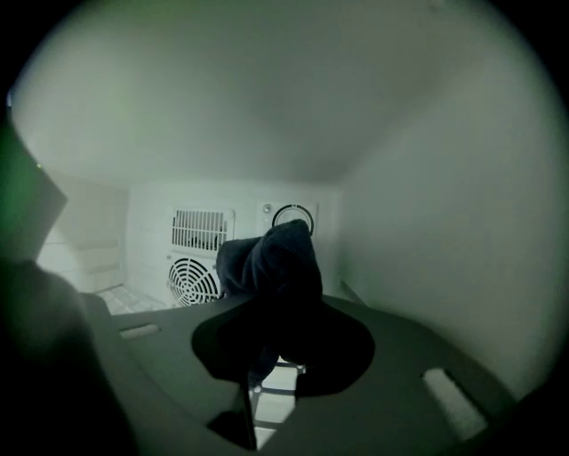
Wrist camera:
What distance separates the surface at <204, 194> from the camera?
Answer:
14.7 cm
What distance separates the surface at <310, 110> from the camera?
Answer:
5.2 cm
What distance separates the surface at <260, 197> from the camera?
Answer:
14.6 cm
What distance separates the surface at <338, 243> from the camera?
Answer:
13.4 cm
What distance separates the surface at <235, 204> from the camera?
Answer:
14.7 cm
